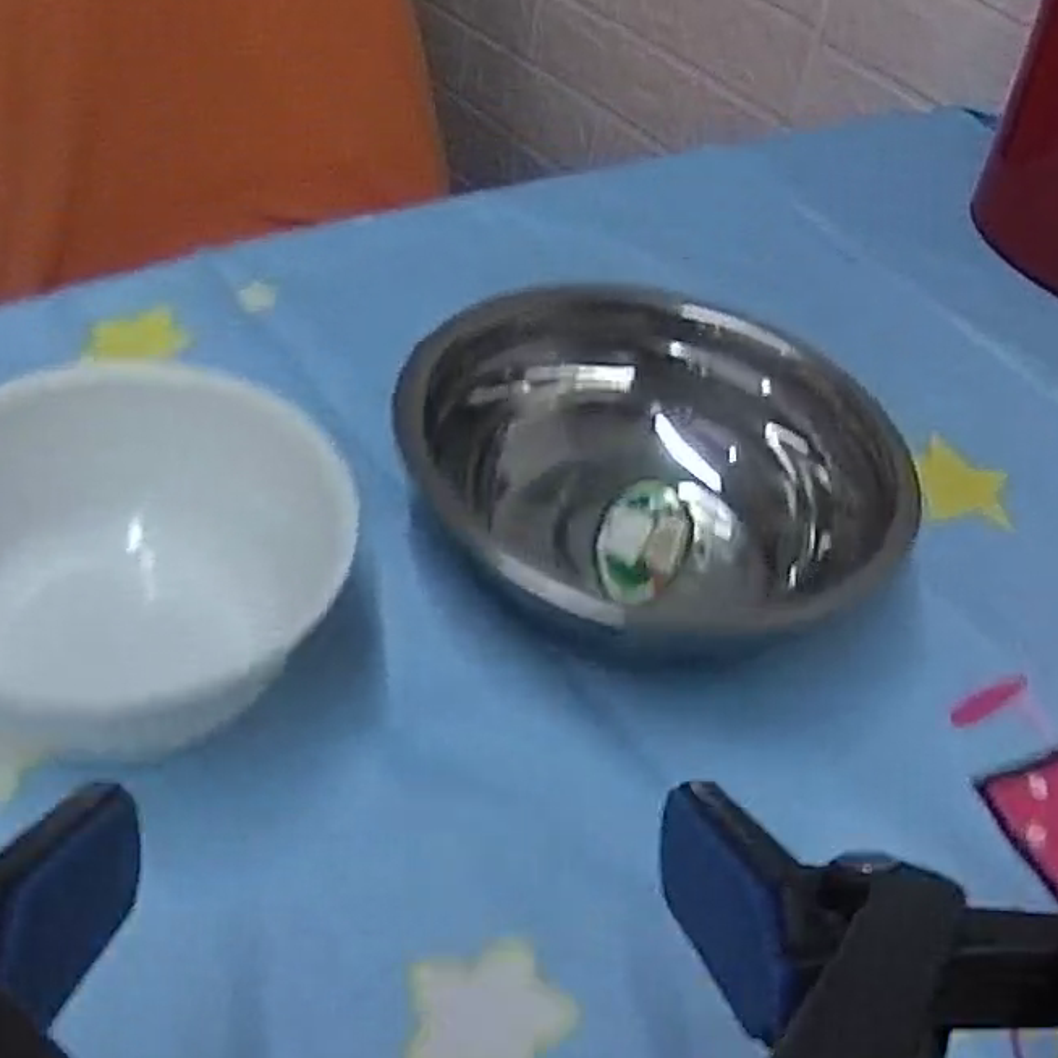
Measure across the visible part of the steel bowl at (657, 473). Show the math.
Actual size ≈ 14.1 cm
Edge pixels: (402, 373), (893, 569)
Size in pixels = √((893 − 402)² + (569 − 373)²) = 529 px
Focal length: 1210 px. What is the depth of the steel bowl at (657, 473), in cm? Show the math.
Depth = focal length × actual size / size in pixels = 1210 × 14.1 / 529 = 32.3 cm
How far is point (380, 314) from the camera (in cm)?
42.7
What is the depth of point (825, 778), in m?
0.296
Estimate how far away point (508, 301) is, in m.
0.362
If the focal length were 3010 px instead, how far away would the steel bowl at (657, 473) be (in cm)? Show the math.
Depth = focal length × actual size / size in pixels = 3010 × 14.1 / 529 = 80.2 cm
